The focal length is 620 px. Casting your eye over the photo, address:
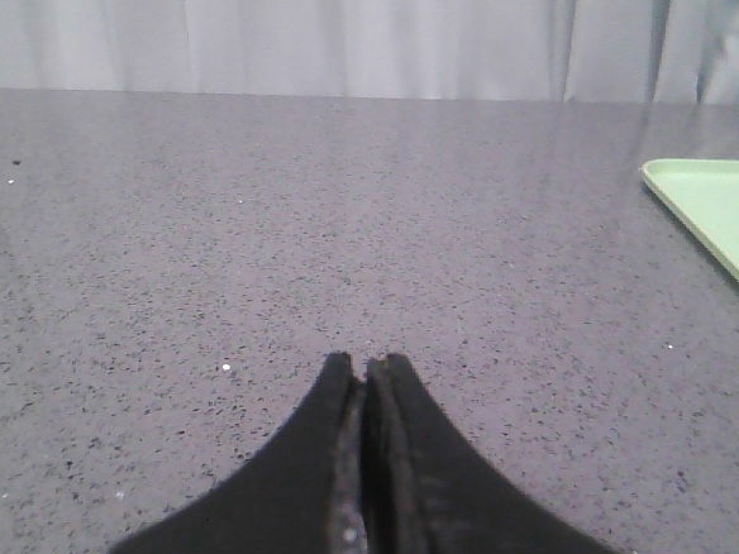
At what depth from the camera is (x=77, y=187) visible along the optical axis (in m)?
0.49

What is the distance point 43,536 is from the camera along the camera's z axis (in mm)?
220

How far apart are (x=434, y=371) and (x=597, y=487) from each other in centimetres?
8.8

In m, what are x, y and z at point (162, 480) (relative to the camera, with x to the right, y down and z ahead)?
(-0.079, 0.077, 0.242)

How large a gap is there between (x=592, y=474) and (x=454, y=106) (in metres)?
0.54

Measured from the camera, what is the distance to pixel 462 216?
17.76 inches

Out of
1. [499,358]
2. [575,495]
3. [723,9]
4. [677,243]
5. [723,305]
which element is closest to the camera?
[575,495]

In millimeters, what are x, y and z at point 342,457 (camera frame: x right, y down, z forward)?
(-4, 24, 83)

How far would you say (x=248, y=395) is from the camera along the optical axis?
0.929 feet

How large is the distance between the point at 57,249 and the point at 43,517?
0.22 meters

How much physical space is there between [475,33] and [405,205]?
33.7cm

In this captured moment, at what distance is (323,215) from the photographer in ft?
1.48

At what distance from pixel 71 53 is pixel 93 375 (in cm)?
56.3

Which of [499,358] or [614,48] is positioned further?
[614,48]

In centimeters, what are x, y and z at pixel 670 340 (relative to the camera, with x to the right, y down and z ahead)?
(15.6, 3.3, 32.4)

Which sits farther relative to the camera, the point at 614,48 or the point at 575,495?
the point at 614,48

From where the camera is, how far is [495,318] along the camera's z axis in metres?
0.34

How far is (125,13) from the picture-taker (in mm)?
692

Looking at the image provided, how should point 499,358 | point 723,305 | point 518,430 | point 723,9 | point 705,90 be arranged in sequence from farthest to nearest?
point 705,90 → point 723,9 → point 723,305 → point 499,358 → point 518,430

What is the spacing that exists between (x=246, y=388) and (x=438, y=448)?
0.21m

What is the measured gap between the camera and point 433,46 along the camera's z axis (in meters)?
0.71

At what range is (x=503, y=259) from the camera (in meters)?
0.40

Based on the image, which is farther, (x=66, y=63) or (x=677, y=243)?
(x=66, y=63)
